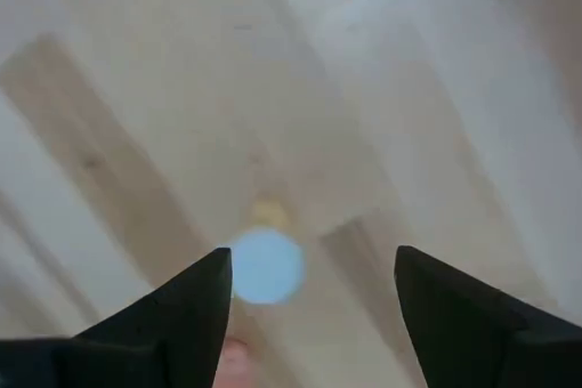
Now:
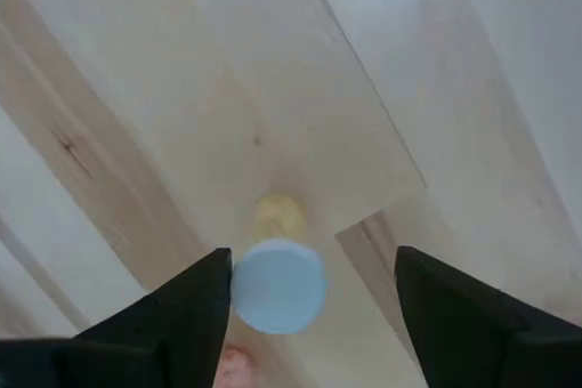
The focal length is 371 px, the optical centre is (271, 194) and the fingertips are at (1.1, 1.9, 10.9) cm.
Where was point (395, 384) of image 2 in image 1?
[373, 368]
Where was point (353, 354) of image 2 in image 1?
[335, 340]
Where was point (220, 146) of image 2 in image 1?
[221, 161]
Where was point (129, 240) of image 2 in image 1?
[141, 241]
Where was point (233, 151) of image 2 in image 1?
[231, 165]
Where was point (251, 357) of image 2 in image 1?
[248, 346]
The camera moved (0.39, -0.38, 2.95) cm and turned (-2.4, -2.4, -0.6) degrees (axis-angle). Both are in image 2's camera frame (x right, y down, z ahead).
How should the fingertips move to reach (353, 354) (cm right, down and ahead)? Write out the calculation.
In image 1: (335, 340)
Lens distortion: small
Corrected for the turn = (335, 340) rotated by (2.4, 2.4, 0.6) degrees = (349, 324)
Shift in y = 324 − 354 = -30 px
Pixels from centre = 324 − 194 = 130 px
Depth = (focal length × move down − pixels from centre × move ahead) ÷ shift = (371 × (-0.38) − 130 × 2.95) ÷ (-30) = (-140.98 − 383.5) ÷ (-30) = -524.48 ÷ (-30) = 17.5 cm
Right of the camera = (x − centre x) × depth ÷ focal length = (353 − 271) × 17.5 ÷ 371 = 3.9 cm
Down from the camera = (y − centre y) × depth ÷ focal length = (354 − 194) × 17.5 ÷ 371 = 7.5 cm
Offset = (right, down, depth) − fingertips = (3.9, 7.5, 17.5) − (1.1, 1.9, 10.9) = (2.8, 5.6, 6.6) cm
Between the fingers? no
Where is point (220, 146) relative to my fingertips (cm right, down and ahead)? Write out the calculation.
In image 1: (221, 161)
Lens distortion: small
Corrected for the turn = (221, 161) rotated by (2.4, 2.4, 0.6) degrees = (237, 145)
Shift in x = 237 − 220 = 17 px
Pixels from centre = 237 − 271 = -34 px
Depth = (focal length × move right − pixels from centre × move ahead) ÷ shift = (371 × 0.39 − (-34) × 2.95) ÷ 17 = (144.69 − (-100.3)) ÷ 17 = 244.99 ÷ 17 = 14.4 cm
Right of the camera = (x − centre x) × depth ÷ focal length = (220 − 271) × 14.4 ÷ 371 = -2.0 cm
Down from the camera = (y − centre y) × depth ÷ focal length = (146 − 194) × 14.4 ÷ 371 = -1.9 cm
Offset = (right, down, depth) − fingertips = (-2.0, -1.9, 14.4) − (1.1, 1.9, 10.9) = (-3.1, -3.8, 3.5) cm
Between the fingers? no
